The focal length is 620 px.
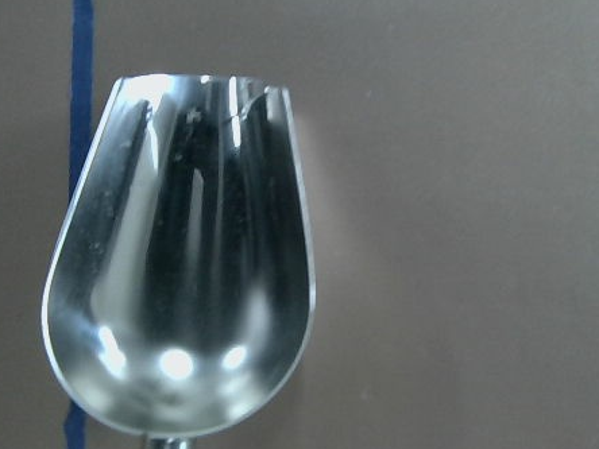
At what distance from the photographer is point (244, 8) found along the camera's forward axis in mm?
269

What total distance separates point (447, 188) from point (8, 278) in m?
0.191

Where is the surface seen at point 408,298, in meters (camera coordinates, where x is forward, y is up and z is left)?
(0.259, -0.031, -0.045)

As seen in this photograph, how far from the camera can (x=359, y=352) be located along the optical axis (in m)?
0.256

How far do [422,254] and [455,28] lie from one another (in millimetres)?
97

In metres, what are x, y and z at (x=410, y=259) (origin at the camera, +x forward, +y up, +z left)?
(0.261, -0.015, -0.046)

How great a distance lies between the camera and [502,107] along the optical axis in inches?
10.66

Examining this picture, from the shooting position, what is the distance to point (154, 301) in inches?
9.52

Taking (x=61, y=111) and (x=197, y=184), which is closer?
(x=197, y=184)

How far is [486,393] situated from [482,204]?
0.260 feet

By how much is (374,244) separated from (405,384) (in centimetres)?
5.9

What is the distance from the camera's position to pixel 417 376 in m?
0.257

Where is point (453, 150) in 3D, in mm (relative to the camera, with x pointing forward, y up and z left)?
(267, 31, -65)

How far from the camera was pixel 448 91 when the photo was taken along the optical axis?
268 millimetres

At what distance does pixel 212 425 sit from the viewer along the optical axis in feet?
0.815

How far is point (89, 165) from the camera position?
250 millimetres

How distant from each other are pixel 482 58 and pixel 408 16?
36 millimetres

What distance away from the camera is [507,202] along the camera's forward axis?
268mm

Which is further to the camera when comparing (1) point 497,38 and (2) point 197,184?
(1) point 497,38

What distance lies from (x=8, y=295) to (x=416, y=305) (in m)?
0.174
